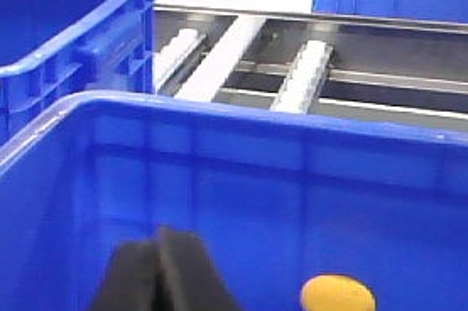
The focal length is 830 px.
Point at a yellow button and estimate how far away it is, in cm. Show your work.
Position in the image: (337, 301)
Edges: (301, 303), (374, 303)
Apparent span = 374 − 301 = 73 px
Physical span ≈ 3.7 cm
Distance = focal length × physical span / apparent span = 830 × 3.7 / 73 = 42.1 cm
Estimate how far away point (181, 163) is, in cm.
48.7
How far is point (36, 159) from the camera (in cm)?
44.1
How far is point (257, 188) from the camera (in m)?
0.475
